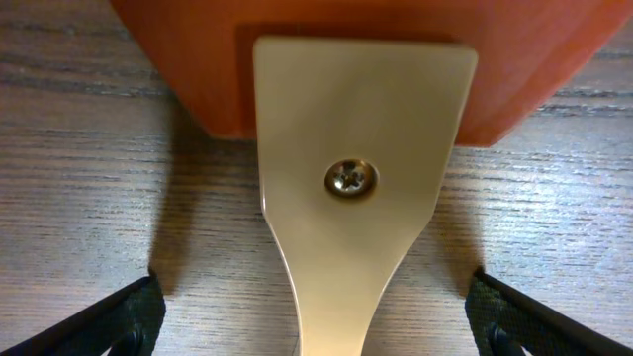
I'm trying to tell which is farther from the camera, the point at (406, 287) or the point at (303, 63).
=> The point at (406, 287)
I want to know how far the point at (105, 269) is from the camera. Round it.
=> 9 centimeters
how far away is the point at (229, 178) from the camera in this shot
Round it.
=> 8 centimeters
